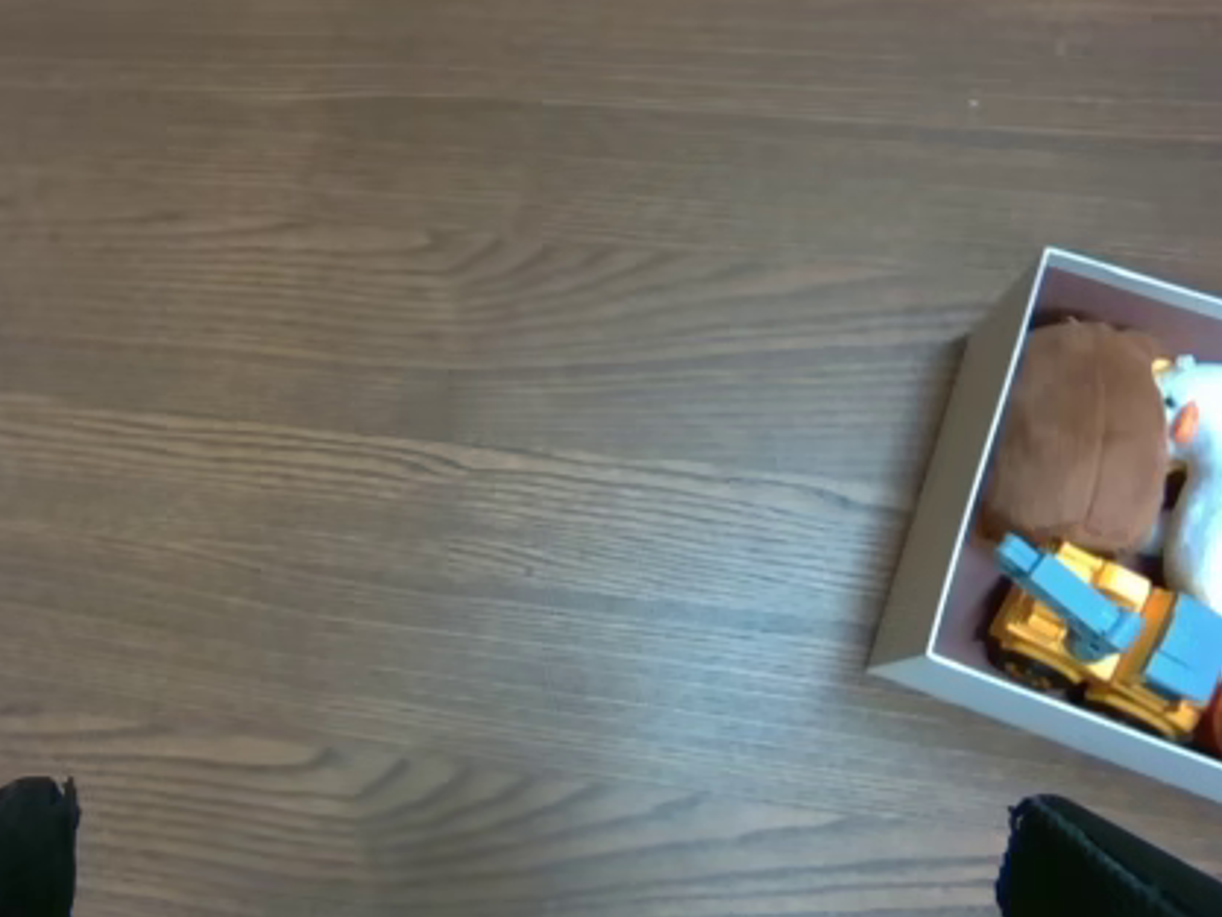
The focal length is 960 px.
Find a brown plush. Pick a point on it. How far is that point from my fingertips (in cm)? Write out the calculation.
Where the fingertips would meet: at (540, 829), depth ≈ 9.5 cm
Brown plush: at (1079, 455), depth ≈ 39.6 cm
Forward = object depth − fingertip depth = 39.6 − 9.5 = 30.1 cm
Right of the fingertips ≈ 22.2 cm
Down from the fingertips ≈ -4.9 cm
Straight-line distance = √(forward² + right² + down²) = √(30.1² + 22.2² + (-4.9)²) = 37.7 cm
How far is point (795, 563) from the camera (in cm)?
47.6
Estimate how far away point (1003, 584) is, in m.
0.453
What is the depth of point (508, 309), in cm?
51.8
